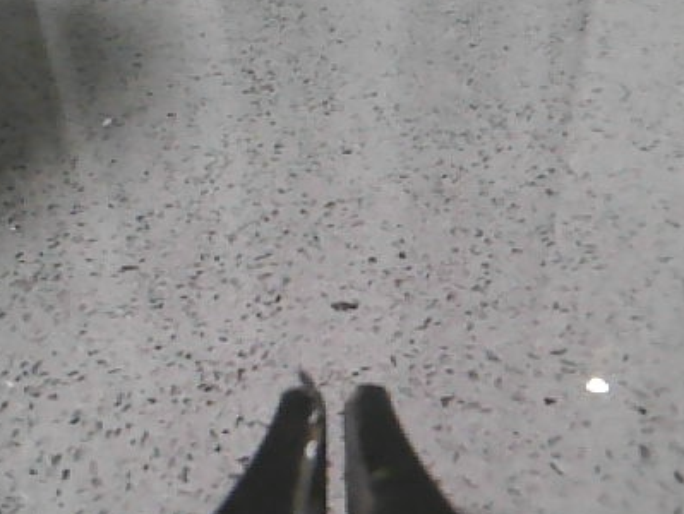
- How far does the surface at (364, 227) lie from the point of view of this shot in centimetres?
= 21.6
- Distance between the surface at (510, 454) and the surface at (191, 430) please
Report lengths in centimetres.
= 6.1
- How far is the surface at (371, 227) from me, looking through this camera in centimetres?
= 21.5
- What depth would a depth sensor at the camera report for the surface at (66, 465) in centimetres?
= 16.0
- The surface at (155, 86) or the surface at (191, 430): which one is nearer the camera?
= surface at (191, 430)
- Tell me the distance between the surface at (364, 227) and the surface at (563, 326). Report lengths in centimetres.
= 5.6
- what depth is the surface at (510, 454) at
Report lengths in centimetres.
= 16.1
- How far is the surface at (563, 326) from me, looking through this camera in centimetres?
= 18.7
